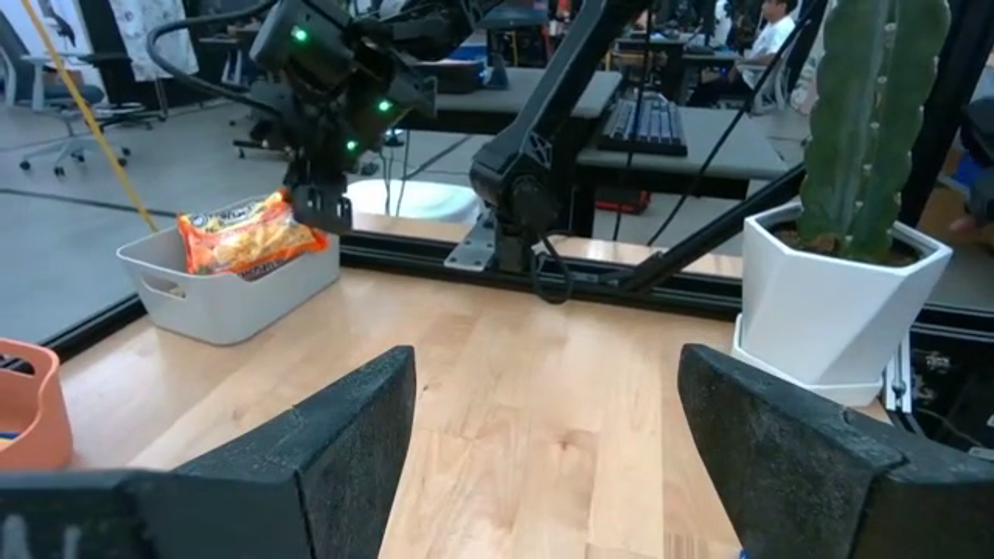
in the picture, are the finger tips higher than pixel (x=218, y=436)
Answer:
Yes.
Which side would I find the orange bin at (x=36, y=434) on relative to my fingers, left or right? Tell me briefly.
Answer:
For the orange bin, it's left.
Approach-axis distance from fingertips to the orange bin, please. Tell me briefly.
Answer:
6.8 in more.
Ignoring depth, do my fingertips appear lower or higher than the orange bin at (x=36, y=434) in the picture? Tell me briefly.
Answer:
In the picture, the fingertips appear higher than the orange bin at (x=36, y=434).
